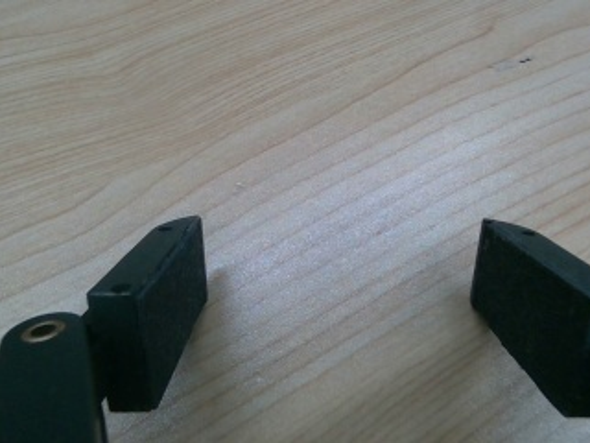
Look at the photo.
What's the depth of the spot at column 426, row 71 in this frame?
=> 16.1 centimetres
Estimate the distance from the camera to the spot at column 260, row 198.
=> 13.8 centimetres
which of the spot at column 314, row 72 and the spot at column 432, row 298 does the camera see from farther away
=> The spot at column 314, row 72
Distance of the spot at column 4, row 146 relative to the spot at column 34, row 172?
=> 1.6 centimetres
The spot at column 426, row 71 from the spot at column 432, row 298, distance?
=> 9.4 centimetres
